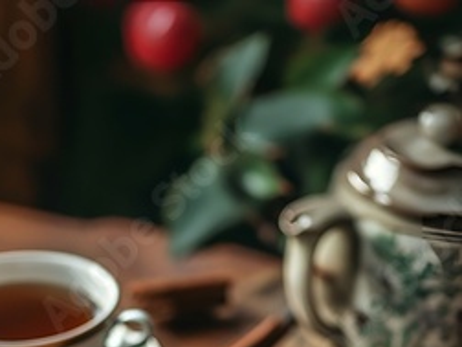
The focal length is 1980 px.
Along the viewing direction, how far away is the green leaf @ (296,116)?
132.4 cm.
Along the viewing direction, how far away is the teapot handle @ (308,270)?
109.1 cm.
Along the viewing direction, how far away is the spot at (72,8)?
161.0 cm.
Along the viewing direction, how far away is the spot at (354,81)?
140.7 cm.
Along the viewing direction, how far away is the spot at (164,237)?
129.0 cm.
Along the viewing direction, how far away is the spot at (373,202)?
105.7 cm.
